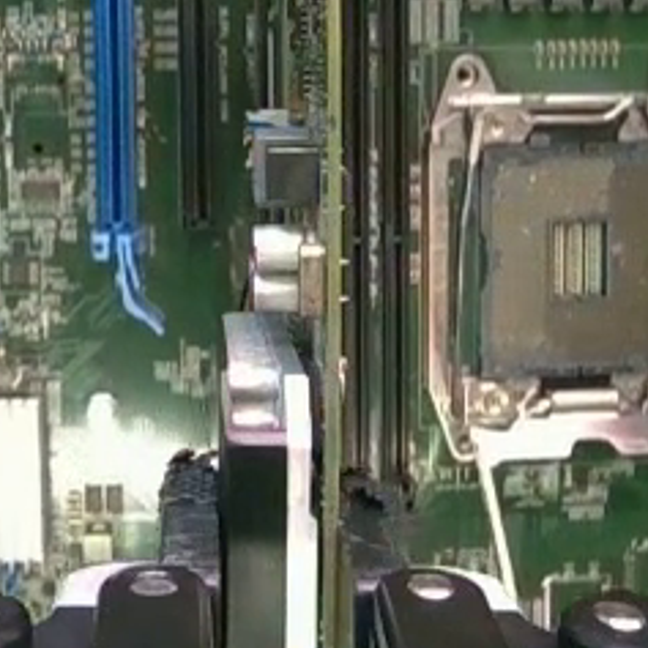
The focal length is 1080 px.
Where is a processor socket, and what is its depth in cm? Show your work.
Pixel: (578, 244)
Edges: (575, 97), (575, 447)
Apparent size = 447 - 97 = 350 px
Actual size ≈ 8.7 cm
Depth = focal length * actual size / apparent size = 1080 * 8.7 / 350 = 26.8 cm
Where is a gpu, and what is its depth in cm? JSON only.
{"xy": [274, 460], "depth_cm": 12.8}
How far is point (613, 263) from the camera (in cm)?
27.3
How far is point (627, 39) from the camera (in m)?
0.27
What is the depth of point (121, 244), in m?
0.26
